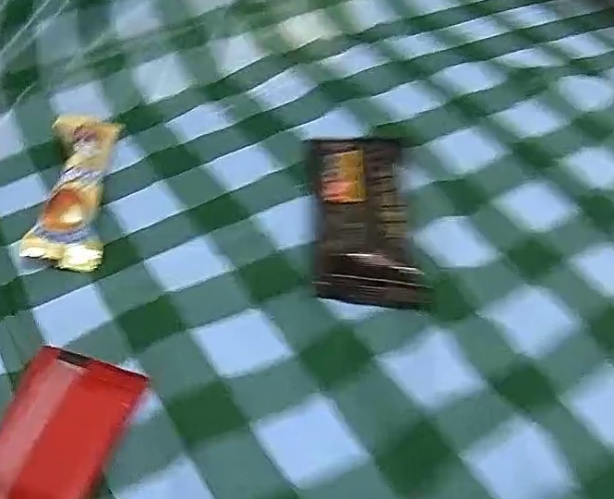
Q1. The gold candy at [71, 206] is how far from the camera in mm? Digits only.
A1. 353

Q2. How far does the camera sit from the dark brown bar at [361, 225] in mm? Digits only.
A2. 333

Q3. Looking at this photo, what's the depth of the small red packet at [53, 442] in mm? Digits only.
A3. 252

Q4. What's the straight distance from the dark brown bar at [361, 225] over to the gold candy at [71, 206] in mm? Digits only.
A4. 152

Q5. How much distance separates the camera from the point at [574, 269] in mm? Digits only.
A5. 324

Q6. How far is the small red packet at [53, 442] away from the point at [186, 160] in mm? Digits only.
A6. 196

